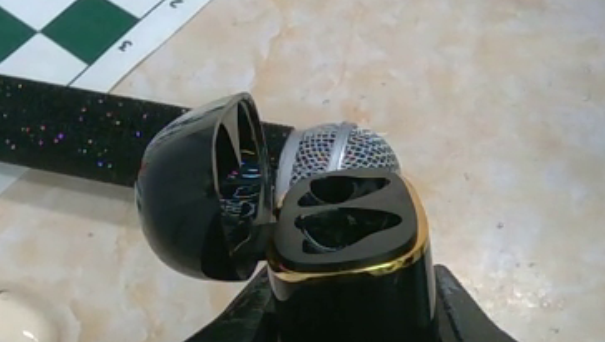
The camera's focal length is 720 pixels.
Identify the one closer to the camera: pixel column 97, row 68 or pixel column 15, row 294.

Pixel column 15, row 294

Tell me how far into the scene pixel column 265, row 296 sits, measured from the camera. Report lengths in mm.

123 millimeters

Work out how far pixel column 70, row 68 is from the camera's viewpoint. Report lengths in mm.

371 millimeters

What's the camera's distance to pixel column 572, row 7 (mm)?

383 millimeters

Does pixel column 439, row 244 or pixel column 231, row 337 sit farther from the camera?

Pixel column 439, row 244

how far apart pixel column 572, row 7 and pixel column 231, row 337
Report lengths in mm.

341 millimeters

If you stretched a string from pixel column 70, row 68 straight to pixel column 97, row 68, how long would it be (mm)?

13 millimeters

